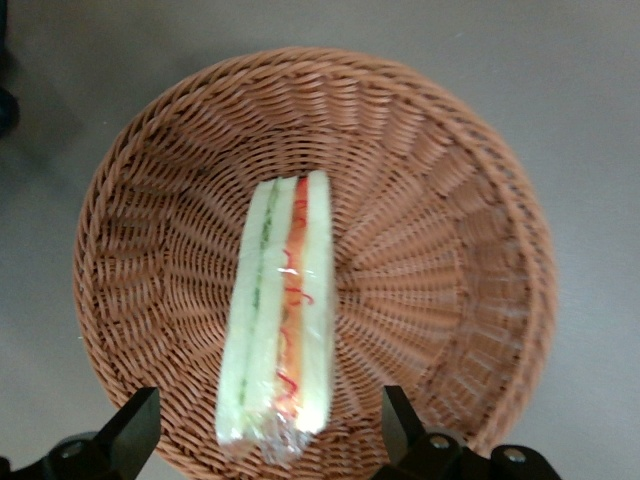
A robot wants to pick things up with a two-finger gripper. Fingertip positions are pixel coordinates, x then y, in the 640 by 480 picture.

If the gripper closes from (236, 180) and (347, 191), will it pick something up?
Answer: No

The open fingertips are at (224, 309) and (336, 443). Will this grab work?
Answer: No

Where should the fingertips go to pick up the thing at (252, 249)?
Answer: [[213, 358], [345, 356]]

